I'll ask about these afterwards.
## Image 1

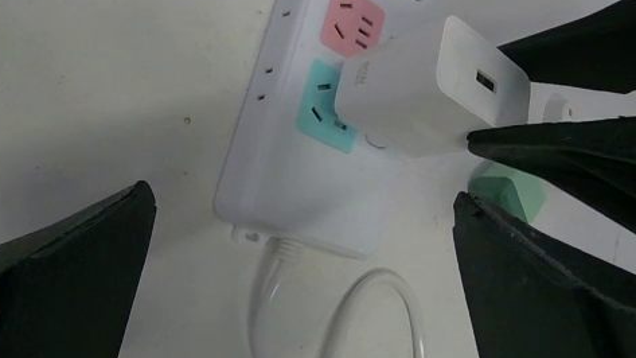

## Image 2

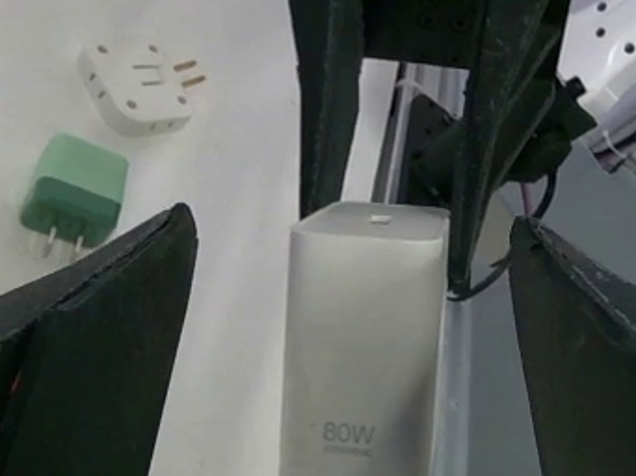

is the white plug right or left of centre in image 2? left
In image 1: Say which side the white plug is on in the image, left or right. right
